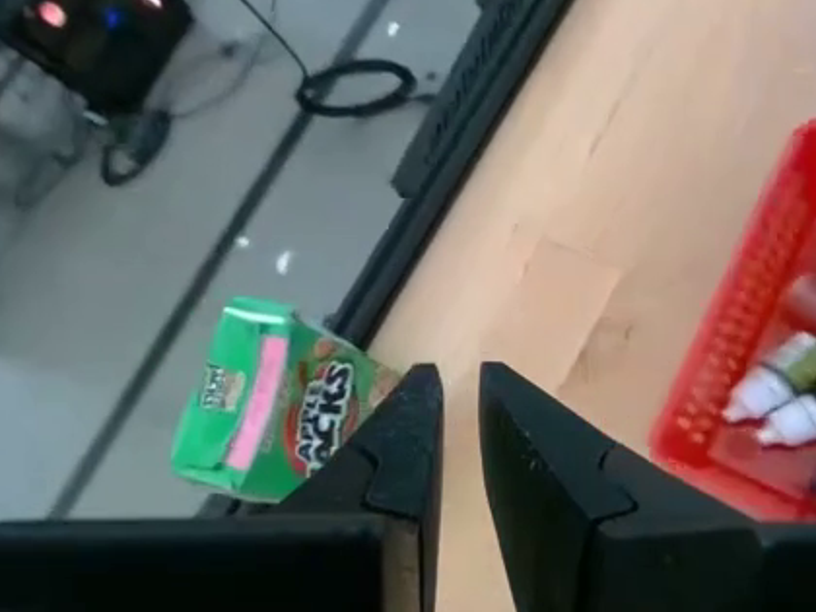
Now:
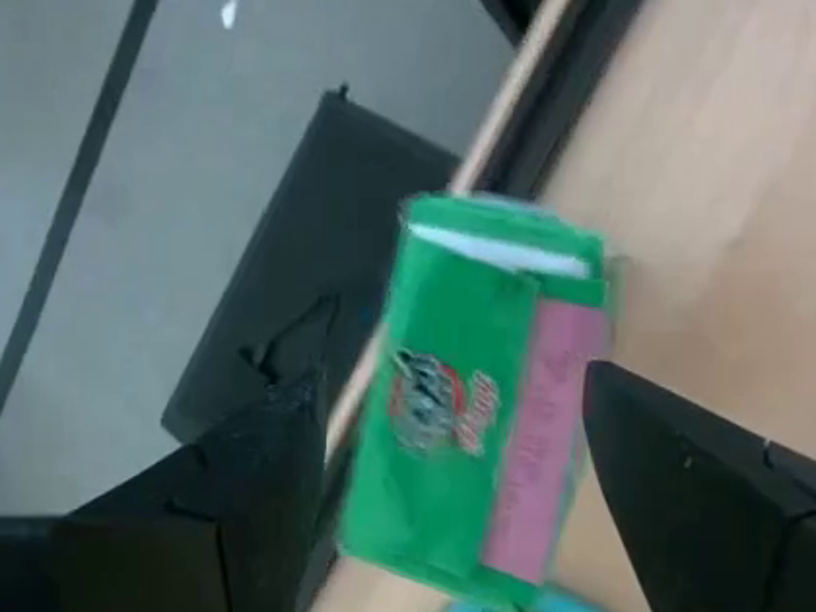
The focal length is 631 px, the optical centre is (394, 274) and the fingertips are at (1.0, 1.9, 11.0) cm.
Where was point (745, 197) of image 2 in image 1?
[475, 341]
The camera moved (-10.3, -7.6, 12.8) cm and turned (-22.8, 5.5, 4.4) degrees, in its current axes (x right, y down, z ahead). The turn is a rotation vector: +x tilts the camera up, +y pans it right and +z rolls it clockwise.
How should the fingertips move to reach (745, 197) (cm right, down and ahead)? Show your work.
In image 1: (475, 341)
Lens distortion: small
Corrected for the turn = (475, 341) rotated by (22.8, -5.5, -4.4) degrees = (410, 80)
Shift in x = 410 - 745 = -335 px
Pixels from centre = 410 - 394 = 16 px
Depth = (focal length * move right - pixels from centre * move ahead) / shift = (631 * (-10.3) - 16 * 12.8) / (-335) = (-6499.3 - 204.8) / (-335) = -6704.1 / (-335) = 20.0 cm
Right of the camera = (x - centre x) * depth / focal length = (745 - 394) * 20.0 / 631 = 11.1 cm
Down from the camera = (y - centre y) * depth / focal length = (197 - 274) * 20.0 / 631 = -2.4 cm
Offset = (right, down, depth) - fingertips = (11.1, -2.4, 20.0) - (1.0, 1.9, 11.0) = (10.1, -4.3, 9.0) cm
If I closed now, would that point be between the fingertips? no
